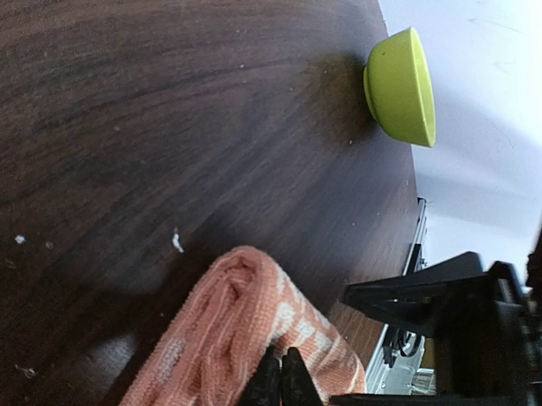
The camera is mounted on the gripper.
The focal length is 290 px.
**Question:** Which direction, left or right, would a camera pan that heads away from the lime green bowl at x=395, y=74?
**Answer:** left

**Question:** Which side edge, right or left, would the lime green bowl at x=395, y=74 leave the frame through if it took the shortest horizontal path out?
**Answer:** right

